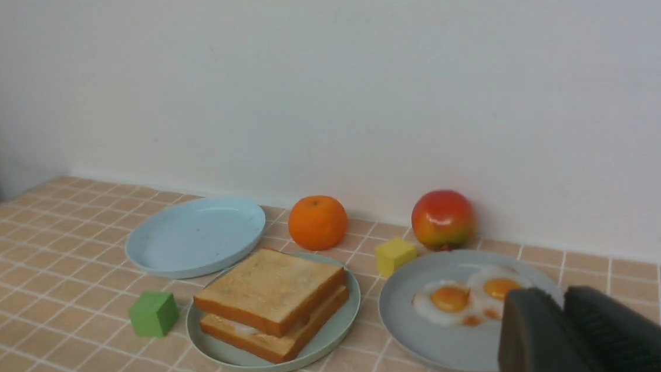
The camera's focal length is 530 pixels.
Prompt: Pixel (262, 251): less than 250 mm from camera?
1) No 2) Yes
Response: 1)

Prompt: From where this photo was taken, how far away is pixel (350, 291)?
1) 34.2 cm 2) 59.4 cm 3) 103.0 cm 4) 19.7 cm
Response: 2)

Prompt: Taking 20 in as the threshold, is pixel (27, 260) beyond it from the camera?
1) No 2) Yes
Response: 2)

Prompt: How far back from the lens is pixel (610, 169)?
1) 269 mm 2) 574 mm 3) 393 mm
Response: 2)

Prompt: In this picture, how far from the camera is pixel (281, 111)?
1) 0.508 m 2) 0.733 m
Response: 2)

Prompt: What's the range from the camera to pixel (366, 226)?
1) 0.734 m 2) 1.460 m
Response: 1)

